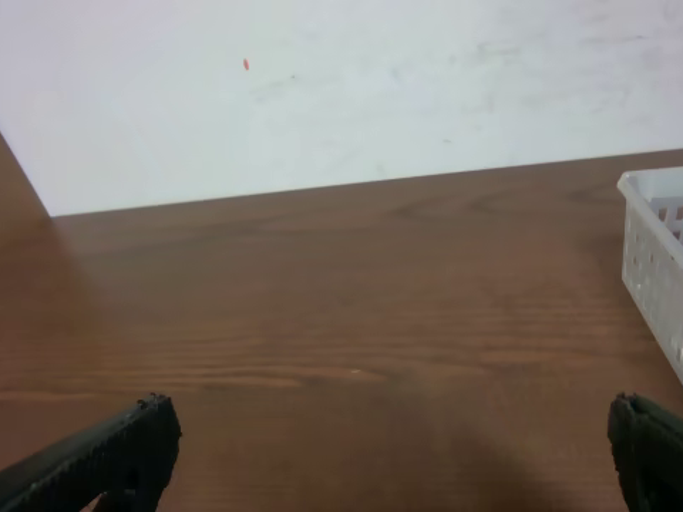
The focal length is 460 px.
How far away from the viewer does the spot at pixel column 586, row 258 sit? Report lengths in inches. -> about 15.5 inches
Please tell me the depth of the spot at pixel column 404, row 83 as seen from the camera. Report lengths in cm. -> about 53.3 centimetres
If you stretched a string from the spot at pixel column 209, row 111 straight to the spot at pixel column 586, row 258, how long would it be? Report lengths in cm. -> about 46.1 centimetres
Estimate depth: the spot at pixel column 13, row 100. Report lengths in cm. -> about 60.8 centimetres
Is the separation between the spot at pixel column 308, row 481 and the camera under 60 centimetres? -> yes
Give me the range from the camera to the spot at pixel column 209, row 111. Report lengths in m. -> about 0.584 metres
